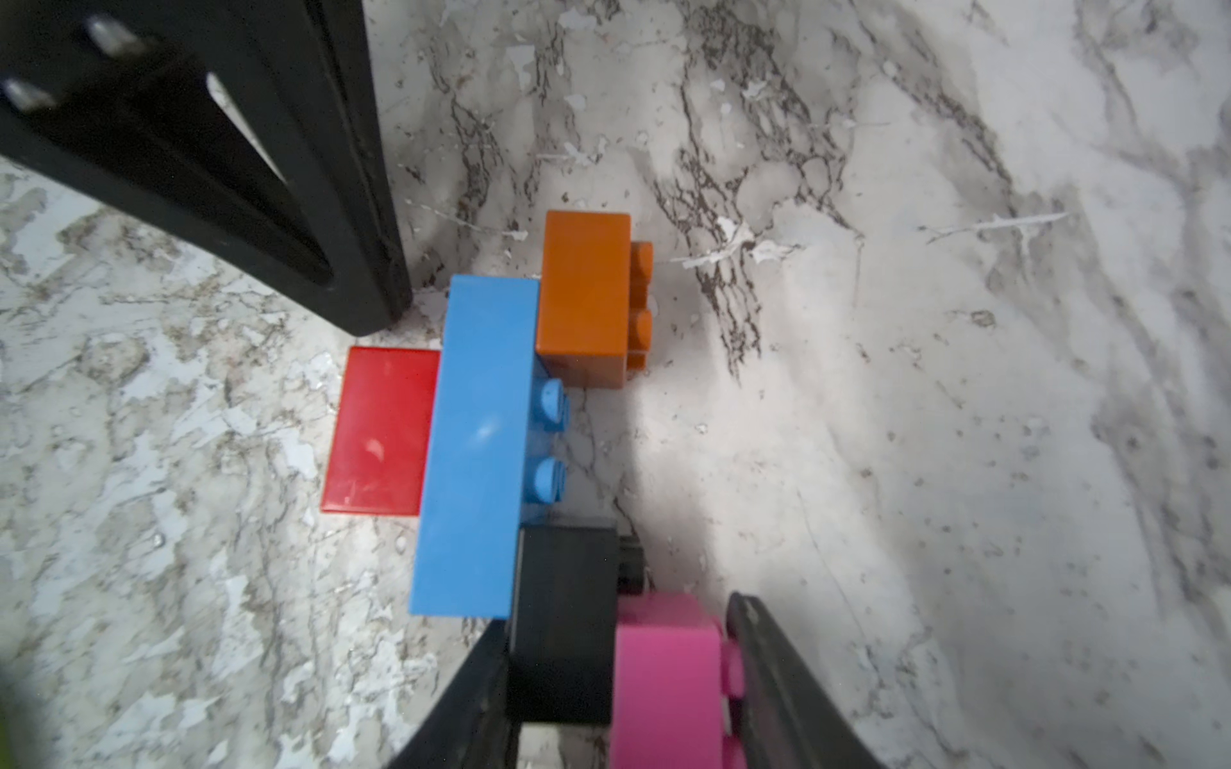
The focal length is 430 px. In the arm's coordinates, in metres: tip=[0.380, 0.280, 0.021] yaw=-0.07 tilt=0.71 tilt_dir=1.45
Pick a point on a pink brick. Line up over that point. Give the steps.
Pink brick: at (665, 671)
Spot straight below the gripper: (621, 627)
Error right in the picture ≈ 0.006 m
Error up in the picture ≈ -0.001 m
Picture right, in the arm's axes = (cos(yaw), sin(yaw)) = (cos(-0.07), sin(-0.07)) = (0.998, -0.070)
Picture up, in the arm's axes = (-sin(yaw), cos(yaw)) = (0.070, 0.998)
Move = error right * picture right + error up * picture up = 0.006 * (0.998, -0.070) + (-0.001) * (0.070, 0.998) = (0.006, -0.001) m
Goal = tip + move = (0.380, 0.280) + (0.006, -0.001) = (0.386, 0.279) m
Distance to move = sqrt(0.006^2 + (-0.001)^2) = 0.006 m
Lined up already (within 0.02 m)? 0.006 < 0.02, so yes
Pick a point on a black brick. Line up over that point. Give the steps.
Black brick: at (562, 632)
Spot straight below the gripper: (621, 627)
Error right in the picture ≈ -0.011 m
Error up in the picture ≈ 0.004 m
Picture right, in the arm's axes = (cos(yaw), sin(yaw)) = (cos(-0.07), sin(-0.07)) = (0.998, -0.070)
Picture up, in the arm's axes = (-sin(yaw), cos(yaw)) = (0.070, 0.998)
Move = error right * picture right + error up * picture up = -0.011 * (0.998, -0.070) + 0.004 * (0.070, 0.998) = (-0.011, 0.005) m
Goal = tip + move = (0.380, 0.280) + (-0.011, 0.005) = (0.369, 0.285) m
Distance to move = sqrt((-0.011)^2 + 0.005^2) = 0.012 m
Lined up already (within 0.02 m)? 0.012 < 0.02, so yes
